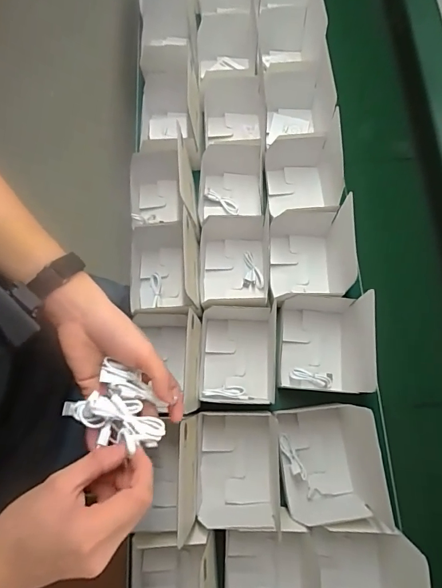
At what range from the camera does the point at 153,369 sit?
1.356 feet

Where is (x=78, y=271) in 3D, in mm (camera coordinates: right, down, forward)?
(-150, -25, 424)

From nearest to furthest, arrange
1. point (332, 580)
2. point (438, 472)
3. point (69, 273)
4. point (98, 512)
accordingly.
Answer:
point (98, 512) → point (69, 273) → point (332, 580) → point (438, 472)

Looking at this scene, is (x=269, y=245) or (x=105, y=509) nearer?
(x=105, y=509)

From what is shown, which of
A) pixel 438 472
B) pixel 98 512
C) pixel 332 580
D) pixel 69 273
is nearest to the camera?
pixel 98 512

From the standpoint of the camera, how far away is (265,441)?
688 millimetres

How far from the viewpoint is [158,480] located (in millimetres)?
691

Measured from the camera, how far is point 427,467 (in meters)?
0.757

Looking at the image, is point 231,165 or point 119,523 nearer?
point 119,523

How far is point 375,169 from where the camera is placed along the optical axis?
86.0 cm

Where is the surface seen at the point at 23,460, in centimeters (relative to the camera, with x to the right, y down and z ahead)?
(-25.0, 20.9, 53.9)

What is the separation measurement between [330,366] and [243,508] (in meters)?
0.269

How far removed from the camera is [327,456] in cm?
67.1

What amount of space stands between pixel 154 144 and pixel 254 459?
579 mm

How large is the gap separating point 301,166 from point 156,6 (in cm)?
50.7

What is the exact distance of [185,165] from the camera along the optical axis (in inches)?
27.83

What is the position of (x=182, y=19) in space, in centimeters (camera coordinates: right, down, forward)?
(-8.5, -62.1, 84.6)

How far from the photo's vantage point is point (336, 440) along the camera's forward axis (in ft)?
2.196

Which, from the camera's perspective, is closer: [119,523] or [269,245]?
[119,523]

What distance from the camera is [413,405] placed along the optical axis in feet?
2.452

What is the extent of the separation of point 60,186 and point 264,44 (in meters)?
0.666

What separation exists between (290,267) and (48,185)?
2.427 feet

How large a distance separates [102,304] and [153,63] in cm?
63.9
